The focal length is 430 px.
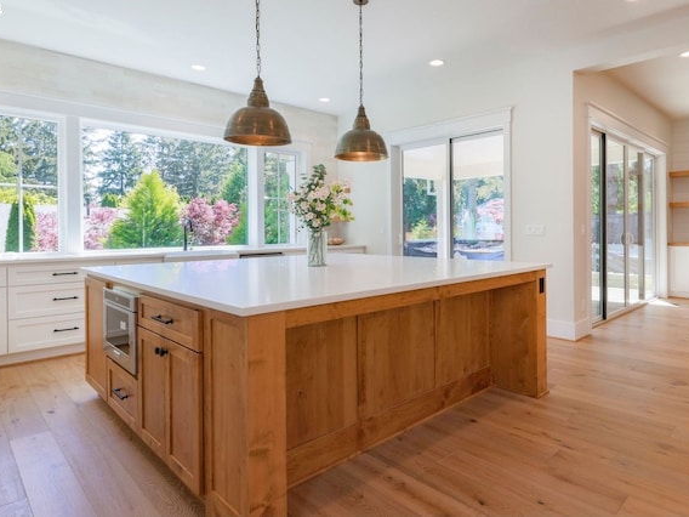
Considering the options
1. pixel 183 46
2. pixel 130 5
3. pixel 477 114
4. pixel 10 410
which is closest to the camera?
pixel 10 410

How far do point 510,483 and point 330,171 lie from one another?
5244mm

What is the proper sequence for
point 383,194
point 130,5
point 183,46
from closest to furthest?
point 130,5 → point 183,46 → point 383,194

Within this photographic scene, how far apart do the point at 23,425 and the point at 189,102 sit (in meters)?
3.79

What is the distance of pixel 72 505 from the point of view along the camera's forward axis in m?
1.72

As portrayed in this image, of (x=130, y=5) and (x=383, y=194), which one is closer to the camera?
(x=130, y=5)

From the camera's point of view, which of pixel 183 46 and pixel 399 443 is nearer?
pixel 399 443

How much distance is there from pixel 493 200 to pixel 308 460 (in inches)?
151

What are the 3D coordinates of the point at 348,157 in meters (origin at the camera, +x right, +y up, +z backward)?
(0.03, 0.73, -3.08)

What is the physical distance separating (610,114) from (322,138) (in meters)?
3.63

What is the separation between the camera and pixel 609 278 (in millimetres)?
5273

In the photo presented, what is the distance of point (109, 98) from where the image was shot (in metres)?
4.40

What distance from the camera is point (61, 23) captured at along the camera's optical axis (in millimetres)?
3515

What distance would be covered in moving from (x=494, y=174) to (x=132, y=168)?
4090 millimetres

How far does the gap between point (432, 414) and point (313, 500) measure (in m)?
1.04

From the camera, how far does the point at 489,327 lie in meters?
3.07

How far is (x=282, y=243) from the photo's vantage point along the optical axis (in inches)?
242

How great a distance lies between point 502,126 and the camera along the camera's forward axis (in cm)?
471

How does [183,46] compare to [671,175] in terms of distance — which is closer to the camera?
[183,46]

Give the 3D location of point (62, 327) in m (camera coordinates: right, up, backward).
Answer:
(-2.56, -0.62, -3.83)

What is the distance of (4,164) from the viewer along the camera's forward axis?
3932 millimetres

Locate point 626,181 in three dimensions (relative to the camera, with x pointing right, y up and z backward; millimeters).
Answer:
(3579, 978, -5519)

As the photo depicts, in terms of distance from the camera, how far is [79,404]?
2.74 metres
